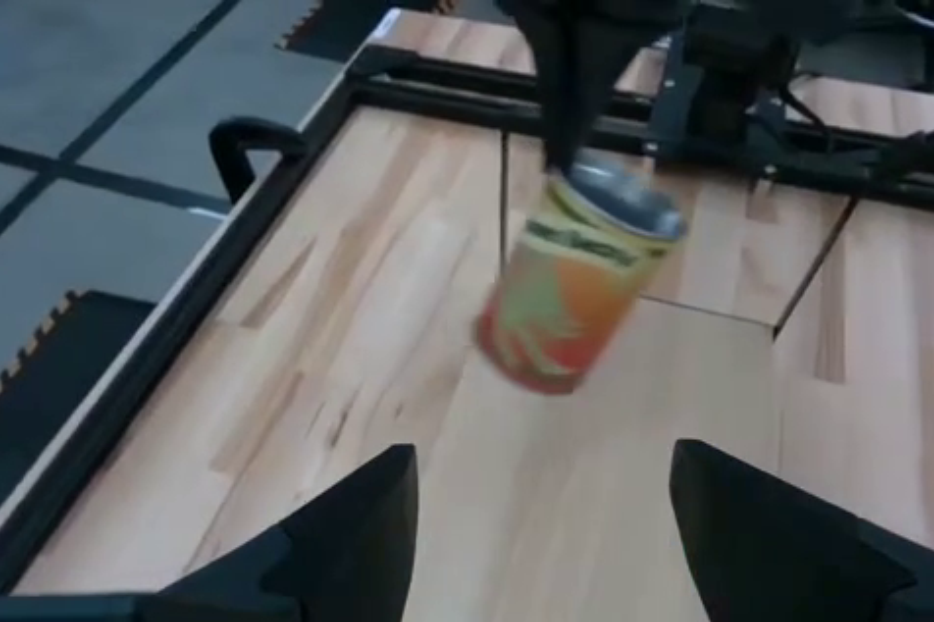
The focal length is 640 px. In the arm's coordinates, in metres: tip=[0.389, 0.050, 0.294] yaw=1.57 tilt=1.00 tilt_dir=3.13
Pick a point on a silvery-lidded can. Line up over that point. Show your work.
Silvery-lidded can: pixel (603, 232)
Where the gripper would land: below the image
Offset right in the image ≈ 0.040 m
Offset up in the image ≈ 0.151 m
Image right, in the arm's axes = (cos(yaw), sin(yaw)) = (cos(1.57), sin(1.57)) = (0.001, 1.000)
Image up, in the arm's axes = (-sin(yaw), cos(yaw)) = (-1.000, 0.001)
Move = offset right × image right + offset up × image up = 0.040 × (0.001, 1.000) + 0.151 × (-1.000, 0.001) = (-0.151, 0.040) m
New position = tip + move = (0.389, 0.050) + (-0.151, 0.040) = (0.238, 0.090) m
Distance to move = √((-0.151)² + 0.040²) = 0.156 m
Already lined up (within 0.02 m)? 0.156 ≥ 0.02, so no
